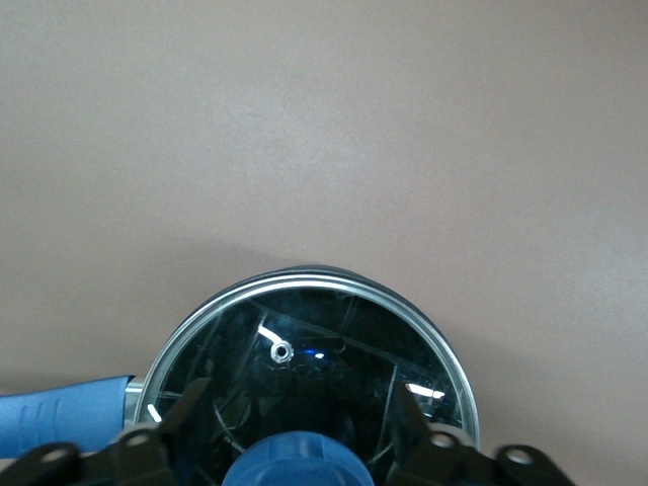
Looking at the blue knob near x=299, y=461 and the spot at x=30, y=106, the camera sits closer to the blue knob near x=299, y=461.
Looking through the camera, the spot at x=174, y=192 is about 27 centimeters away.
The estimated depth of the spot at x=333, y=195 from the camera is 27 centimeters.
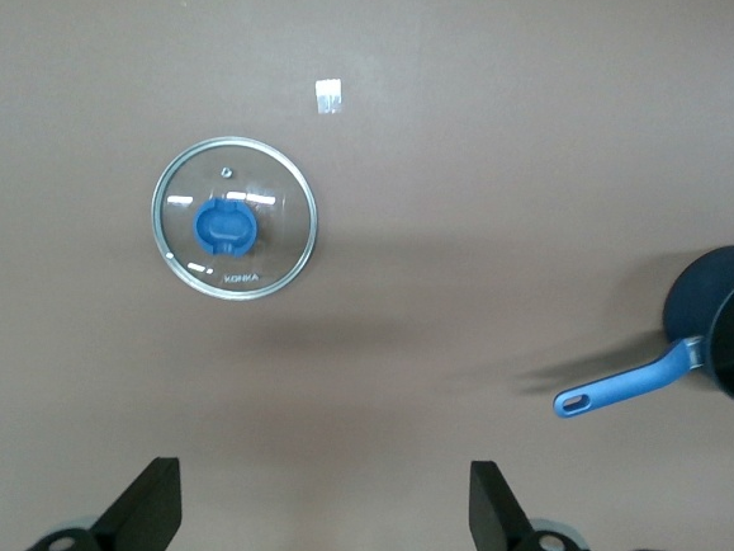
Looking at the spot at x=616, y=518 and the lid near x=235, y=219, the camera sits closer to the lid near x=235, y=219.
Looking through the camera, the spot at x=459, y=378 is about 59 centimeters away.
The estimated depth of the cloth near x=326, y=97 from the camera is 50 centimeters.
